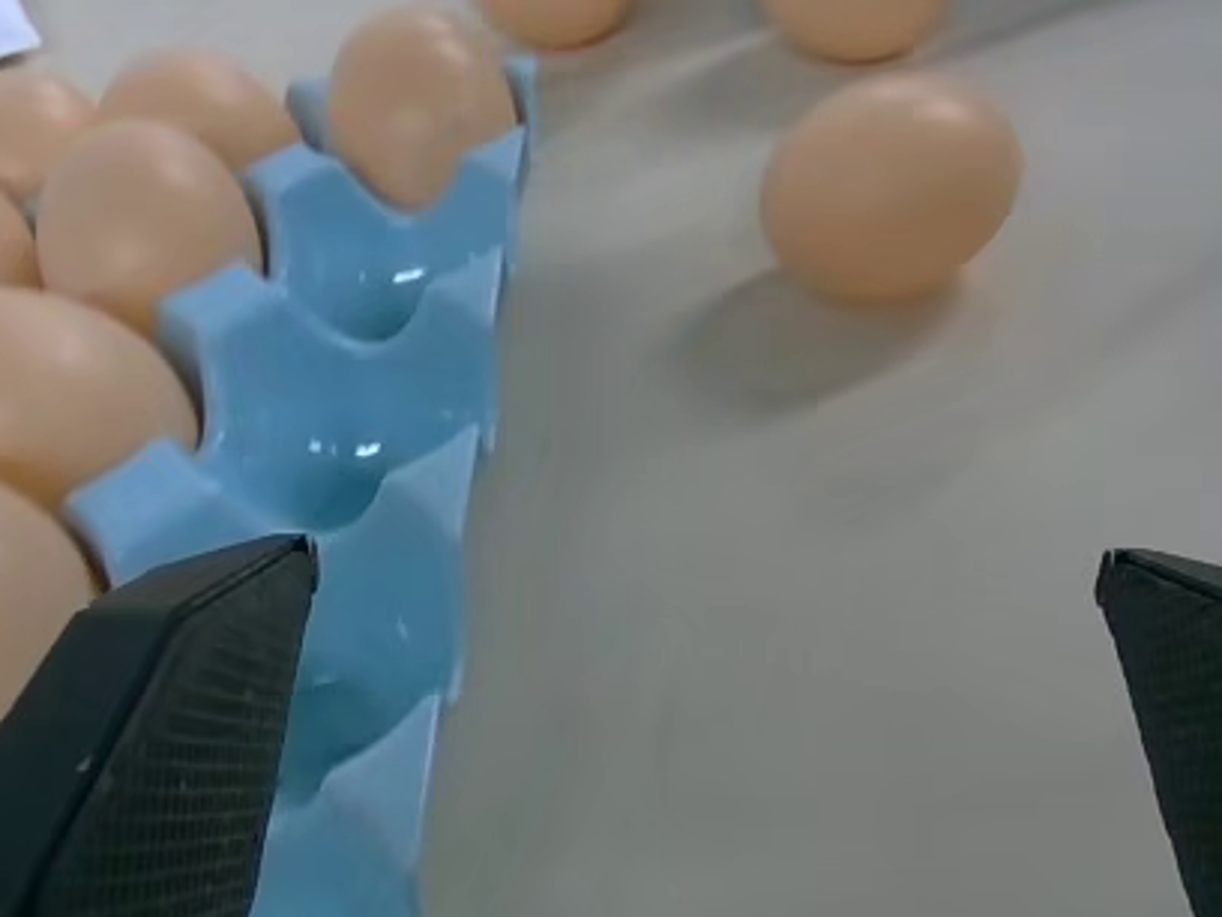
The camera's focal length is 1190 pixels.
Would a 6 centimetres slot accommodate the egg seen at 888,187 widthwise?
yep
What's the depth of the egg seen at 888,187 in this frame?
20.8 centimetres
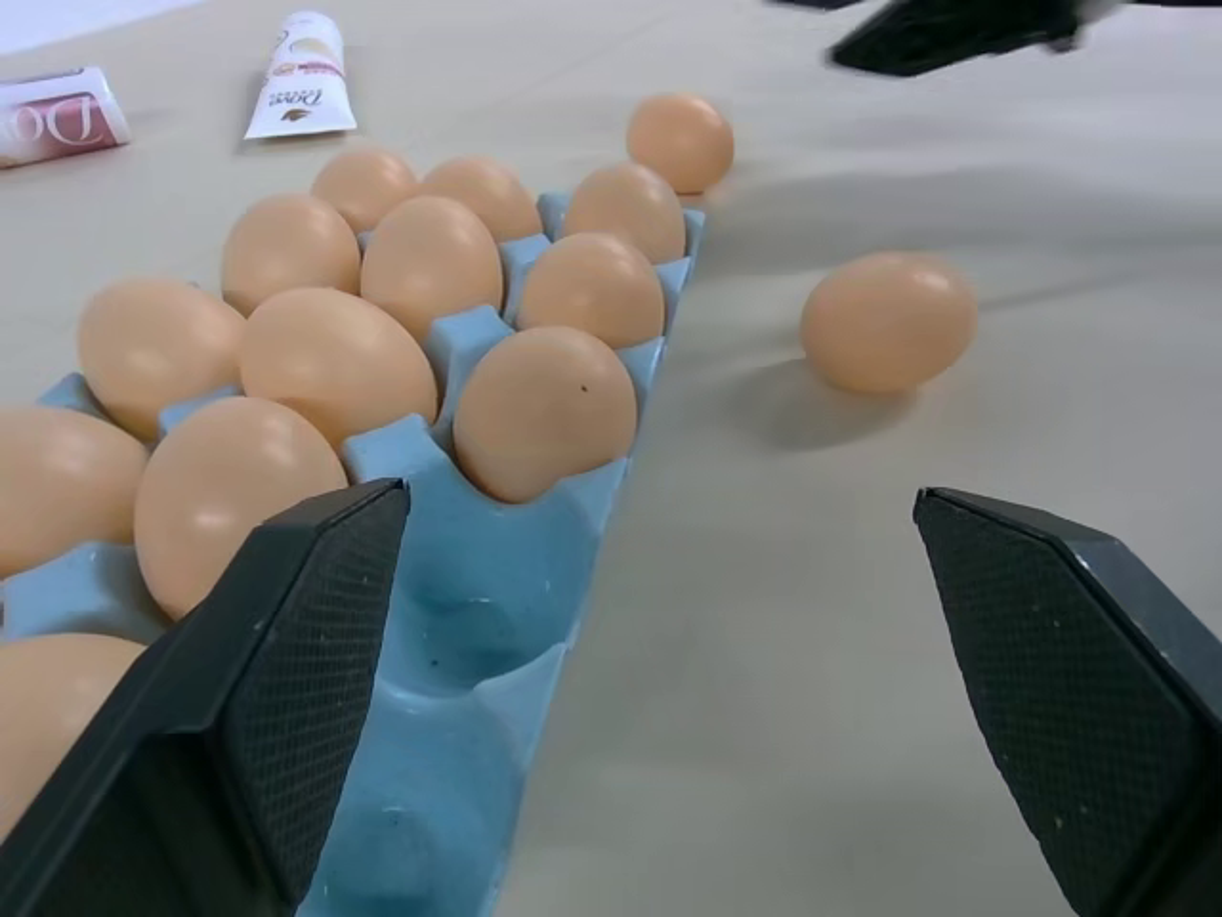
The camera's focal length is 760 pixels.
What's the depth of the egg seen at 545,415 in this frame?
16.6 centimetres
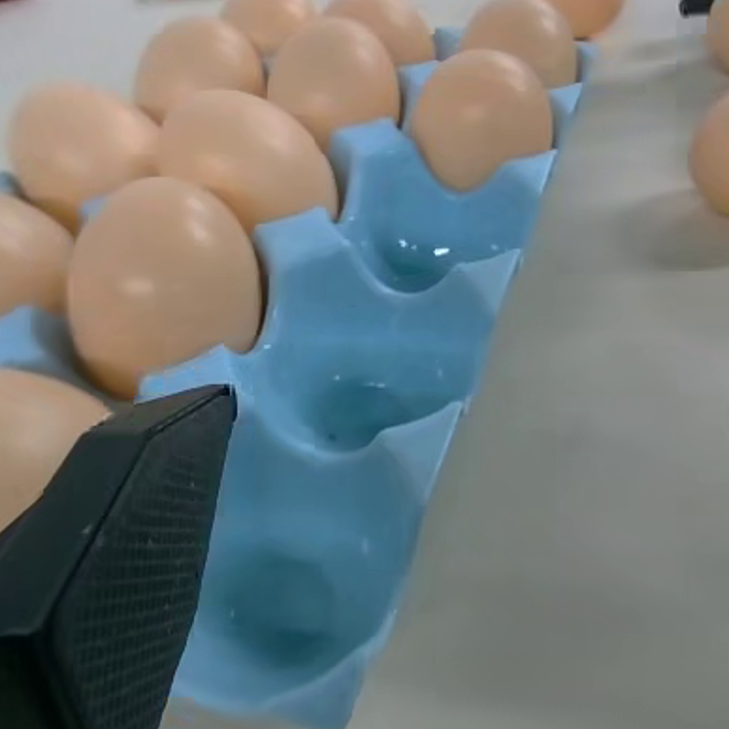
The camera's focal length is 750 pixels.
What's the depth of the egg seen at 483,112 in this frame?
20.9 centimetres
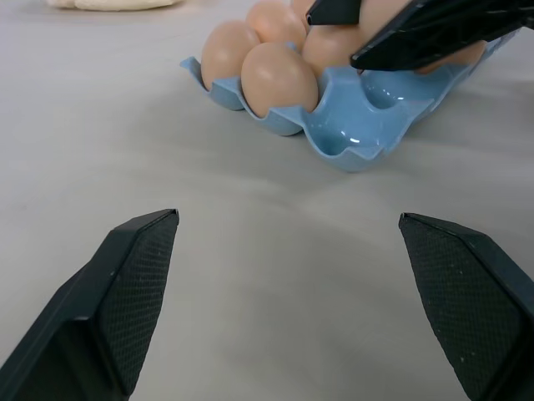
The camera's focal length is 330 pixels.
What's the depth of the egg seen at 277,77 in this frame?
16.8 centimetres
